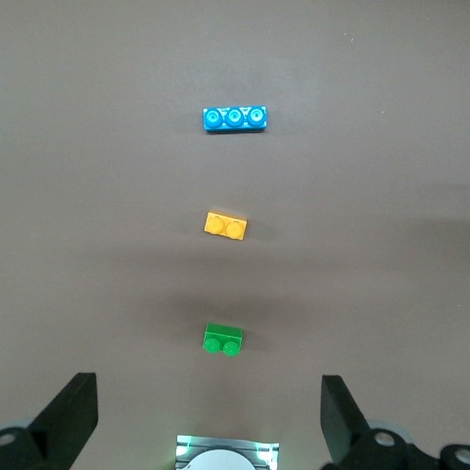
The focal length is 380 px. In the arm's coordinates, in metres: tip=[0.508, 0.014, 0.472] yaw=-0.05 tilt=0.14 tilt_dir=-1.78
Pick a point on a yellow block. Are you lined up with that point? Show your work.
Yellow block: at (219, 224)
Spot straight below the gripper: (235, 211)
Error right in the image: about -0.023 m
Error up in the image: about -0.015 m
Image right, in the arm's axes = (cos(yaw), sin(yaw)) = (cos(-0.05), sin(-0.05)) = (0.999, -0.050)
Image up, in the arm's axes = (-sin(yaw), cos(yaw)) = (0.050, 0.999)
Move = error right * image right + error up * image up = -0.023 * (0.999, -0.050) + (-0.015) * (0.050, 0.999) = (-0.024, -0.014) m
New position = tip + move = (0.508, 0.014) + (-0.024, -0.014) = (0.484, 0.000) m
Length of the move = sqrt((-0.024)^2 + (-0.014)^2) = 0.028 m
Lined up (within 0.02 m)? 0.028 >= 0.02, so no
